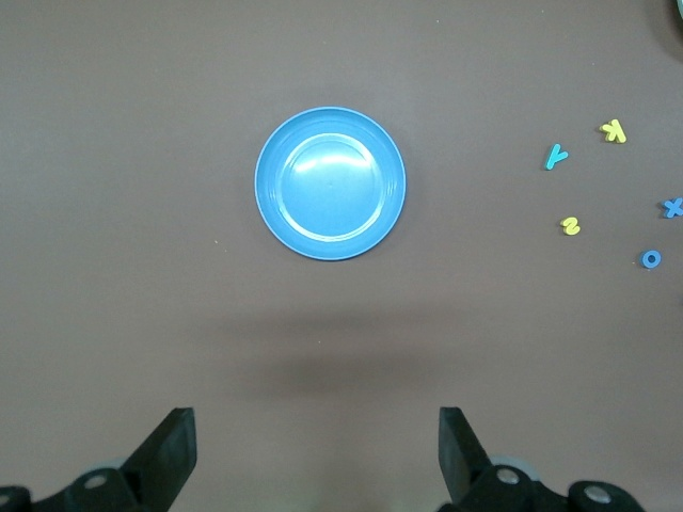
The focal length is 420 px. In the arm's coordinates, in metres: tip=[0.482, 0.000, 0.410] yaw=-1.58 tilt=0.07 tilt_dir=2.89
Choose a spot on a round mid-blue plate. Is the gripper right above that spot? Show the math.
Round mid-blue plate: at (331, 171)
Going straight down, the gripper lands at: (342, 260)
Error right in the image: about -0.012 m
Error up in the image: about 0.118 m
Image right, in the arm's axes = (cos(yaw), sin(yaw)) = (cos(-1.58), sin(-1.58)) = (-0.009, -1.000)
Image up, in the arm's axes = (-sin(yaw), cos(yaw)) = (1.000, -0.009)
Move = error right * image right + error up * image up = -0.012 * (-0.009, -1.000) + 0.118 * (1.000, -0.009) = (0.118, 0.011) m
Goal = tip + move = (0.482, 0.000) + (0.118, 0.011) = (0.600, 0.011) m
Distance to move = sqrt(0.118^2 + 0.011^2) = 0.119 m
Lined up (within 0.02 m)? 0.119 >= 0.02, so no
